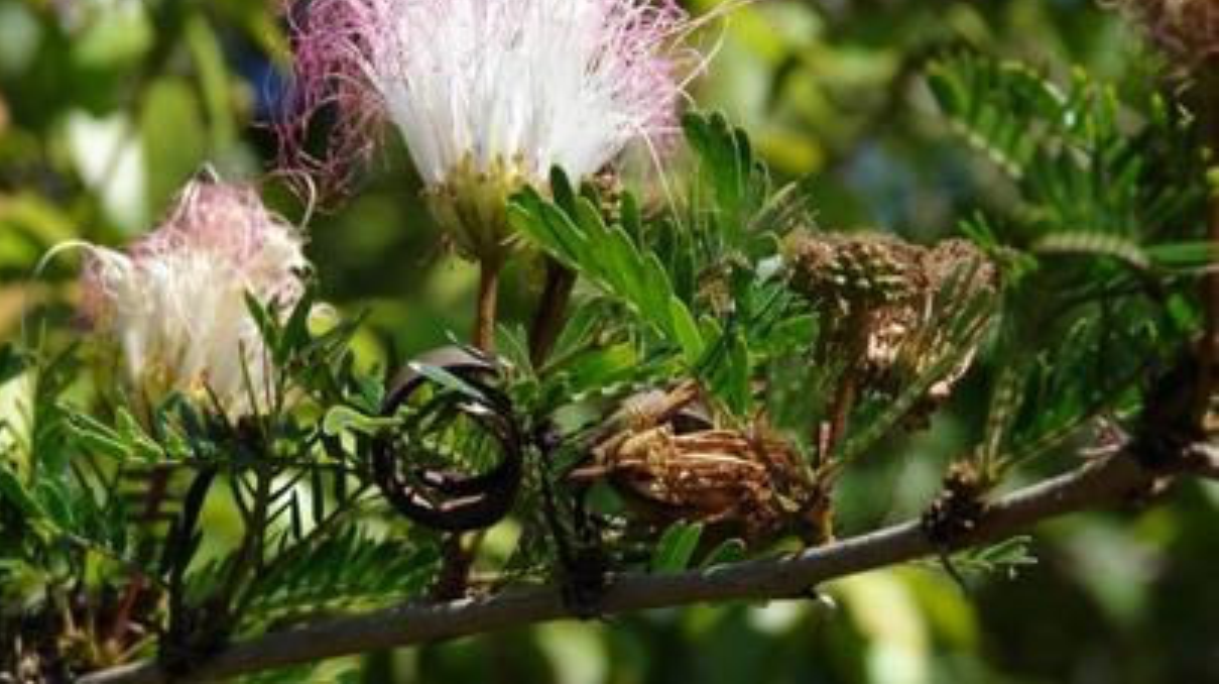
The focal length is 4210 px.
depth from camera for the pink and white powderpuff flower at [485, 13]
Roughly 465 mm.
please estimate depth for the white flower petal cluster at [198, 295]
Its depth is about 510 mm.
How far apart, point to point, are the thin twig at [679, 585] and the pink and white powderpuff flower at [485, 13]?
Straight line: 81 mm.
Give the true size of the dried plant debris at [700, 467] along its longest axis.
Looks like 23 mm.
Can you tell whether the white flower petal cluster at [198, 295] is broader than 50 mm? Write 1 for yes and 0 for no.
0
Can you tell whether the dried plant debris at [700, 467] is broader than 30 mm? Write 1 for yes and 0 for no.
0
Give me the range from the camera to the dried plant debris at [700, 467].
It's roughly 429 mm from the lens.
